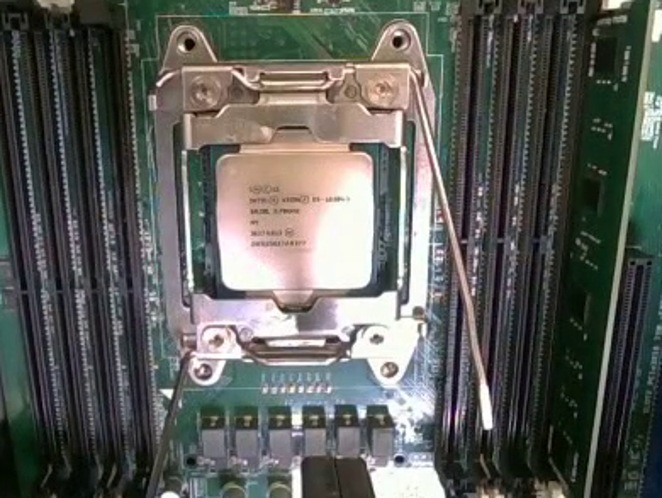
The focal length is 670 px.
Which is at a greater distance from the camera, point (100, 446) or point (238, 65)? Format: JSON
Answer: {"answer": "point (100, 446)"}
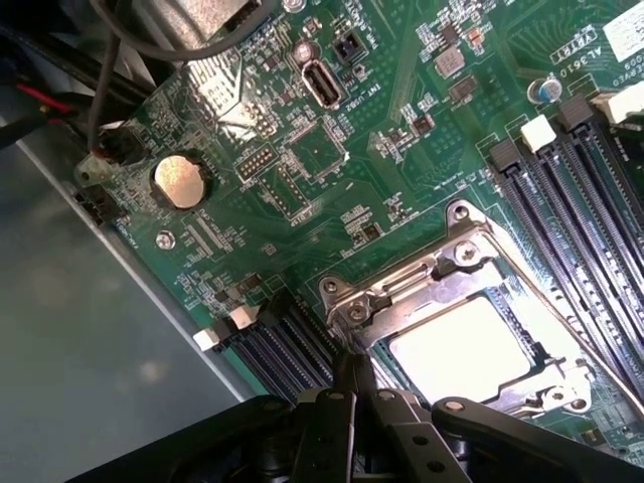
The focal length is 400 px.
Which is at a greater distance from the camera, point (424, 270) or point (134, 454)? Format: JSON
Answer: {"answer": "point (424, 270)"}
